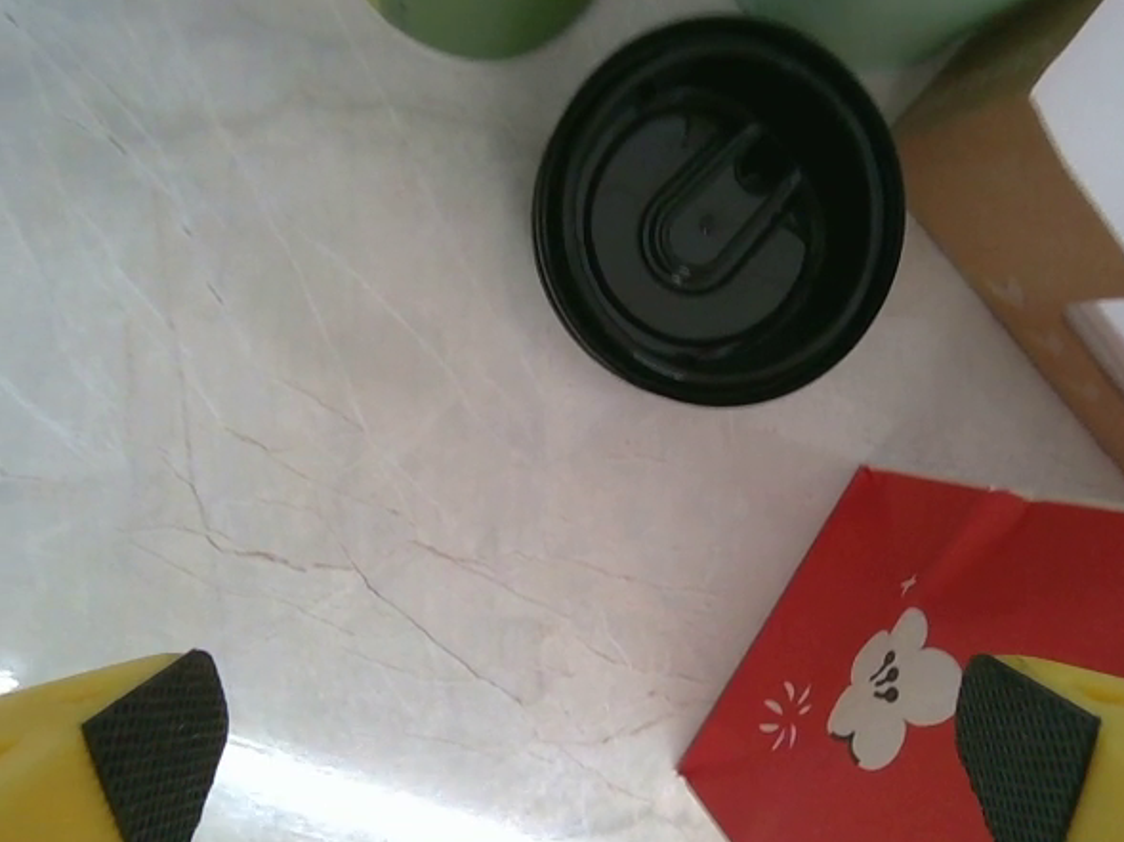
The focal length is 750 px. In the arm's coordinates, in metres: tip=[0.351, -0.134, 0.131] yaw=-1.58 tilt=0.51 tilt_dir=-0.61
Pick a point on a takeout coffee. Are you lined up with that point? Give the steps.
Takeout coffee: at (720, 207)
Going straight down, the gripper lands at: (461, 533)
Offset right in the picture ~ 0.064 m
Offset up in the picture ~ 0.084 m
Picture right, in the arm's axes = (cos(yaw), sin(yaw)) = (cos(-1.58), sin(-1.58)) = (-0.009, -1.000)
Picture up, in the arm's axes = (-sin(yaw), cos(yaw)) = (1.000, -0.009)
Move = offset right * picture right + offset up * picture up = 0.064 * (-0.009, -1.000) + 0.084 * (1.000, -0.009) = (0.083, -0.065) m
Target = tip + move = (0.351, -0.134) + (0.083, -0.065) = (0.434, -0.199) m
Length of the move = sqrt(0.083**2 + (-0.065)**2) = 0.105 m
Lined up (within 0.02 m)? 0.105 >= 0.02, so no
